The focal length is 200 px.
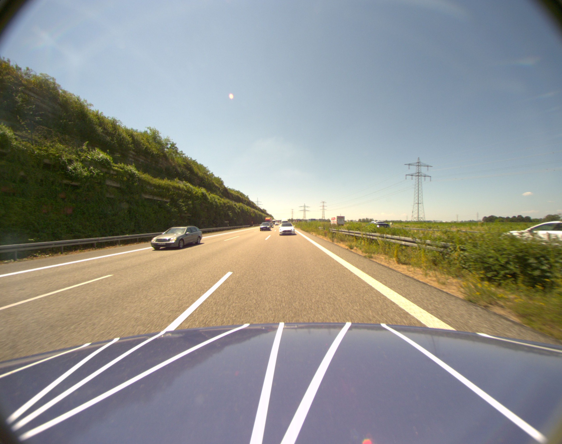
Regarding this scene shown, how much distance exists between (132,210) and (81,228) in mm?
5938

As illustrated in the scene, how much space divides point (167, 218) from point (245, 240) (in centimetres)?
1477

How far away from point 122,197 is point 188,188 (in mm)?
15031

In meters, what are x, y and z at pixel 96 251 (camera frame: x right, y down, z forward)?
(-12.13, 1.79, 12.89)

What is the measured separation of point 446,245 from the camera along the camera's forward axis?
5.86m

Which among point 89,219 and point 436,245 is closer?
point 436,245

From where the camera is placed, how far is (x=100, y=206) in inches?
684

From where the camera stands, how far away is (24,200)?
12.3 meters

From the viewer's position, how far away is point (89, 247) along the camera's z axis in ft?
50.0

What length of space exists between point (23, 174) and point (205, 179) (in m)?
45.5

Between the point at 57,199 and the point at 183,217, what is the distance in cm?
1705

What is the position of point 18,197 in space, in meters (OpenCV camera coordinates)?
(-16.22, -1.64, 12.13)

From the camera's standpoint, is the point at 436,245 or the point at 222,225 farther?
the point at 222,225

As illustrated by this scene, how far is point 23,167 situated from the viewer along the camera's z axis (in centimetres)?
1299

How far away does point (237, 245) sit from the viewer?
14658mm

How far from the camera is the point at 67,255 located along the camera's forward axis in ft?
38.5

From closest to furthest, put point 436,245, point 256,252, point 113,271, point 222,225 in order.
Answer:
1. point 436,245
2. point 113,271
3. point 256,252
4. point 222,225

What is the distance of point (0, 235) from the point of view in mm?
10620

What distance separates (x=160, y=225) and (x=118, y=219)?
20.3 ft

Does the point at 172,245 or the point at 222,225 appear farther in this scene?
the point at 222,225

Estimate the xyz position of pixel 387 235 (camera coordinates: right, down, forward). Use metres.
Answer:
(5.11, 0.53, 9.60)

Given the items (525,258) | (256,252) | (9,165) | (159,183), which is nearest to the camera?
(525,258)

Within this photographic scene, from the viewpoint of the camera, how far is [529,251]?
3.80 metres
